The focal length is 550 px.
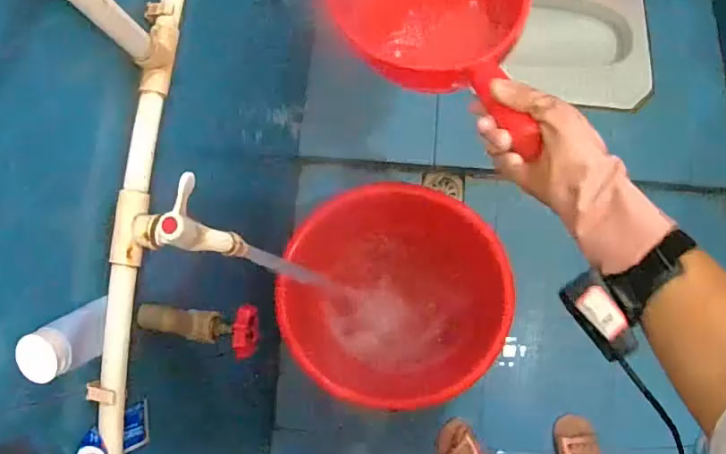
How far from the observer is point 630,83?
1.134 meters

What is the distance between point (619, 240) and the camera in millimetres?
366

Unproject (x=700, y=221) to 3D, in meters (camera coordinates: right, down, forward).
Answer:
(0.777, 0.002, 1.084)

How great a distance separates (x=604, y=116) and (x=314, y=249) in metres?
0.771

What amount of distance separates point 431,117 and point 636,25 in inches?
22.28

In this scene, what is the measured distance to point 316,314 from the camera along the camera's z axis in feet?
3.333

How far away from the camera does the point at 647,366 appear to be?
0.356m

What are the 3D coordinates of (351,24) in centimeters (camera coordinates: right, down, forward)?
(-1.1, -21.3, 54.9)

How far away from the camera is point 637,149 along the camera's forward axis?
1.132 metres

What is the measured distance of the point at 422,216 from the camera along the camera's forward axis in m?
0.865

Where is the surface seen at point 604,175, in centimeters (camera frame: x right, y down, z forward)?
(18.1, -3.6, 38.0)

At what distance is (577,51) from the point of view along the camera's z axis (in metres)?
1.191

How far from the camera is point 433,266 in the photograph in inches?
38.45

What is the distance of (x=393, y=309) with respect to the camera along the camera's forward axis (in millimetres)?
1001
